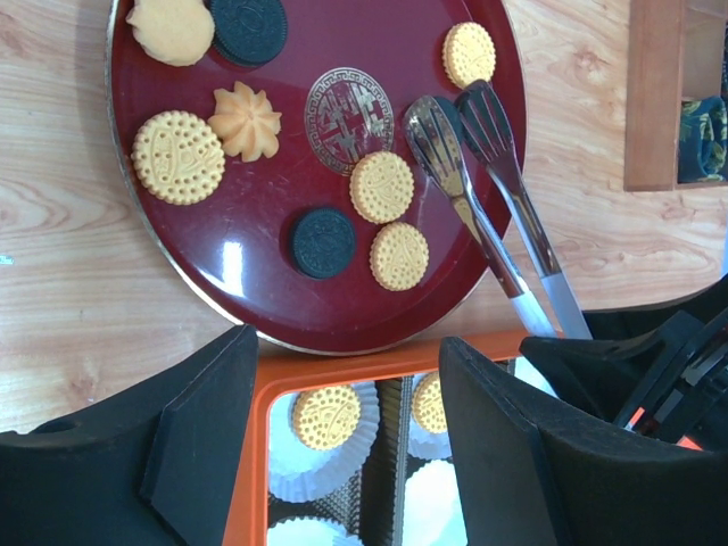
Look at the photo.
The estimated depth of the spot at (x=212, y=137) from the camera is 26.5 centimetres.
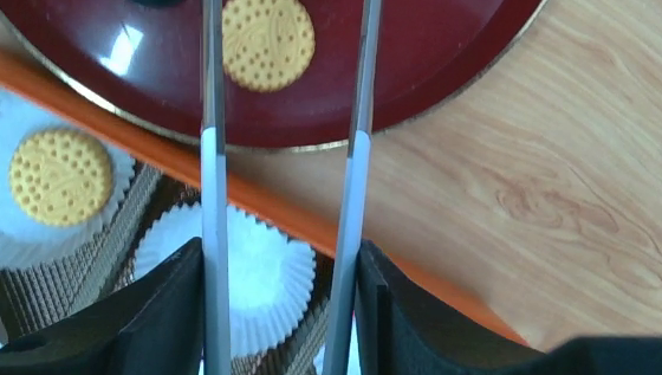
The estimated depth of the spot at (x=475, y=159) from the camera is 28.9 centimetres.
